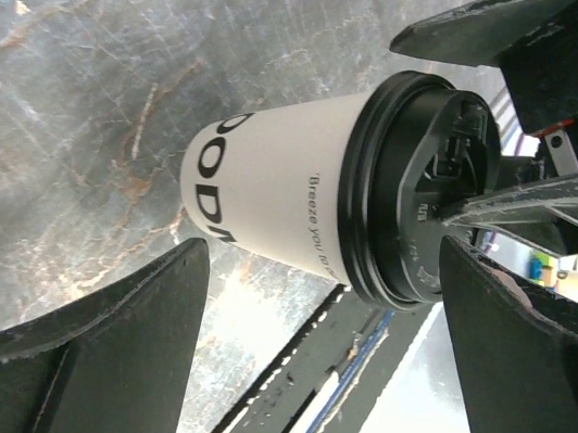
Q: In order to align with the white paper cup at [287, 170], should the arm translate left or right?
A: left
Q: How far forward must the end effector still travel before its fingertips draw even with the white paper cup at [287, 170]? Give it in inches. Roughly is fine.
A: ~1 in
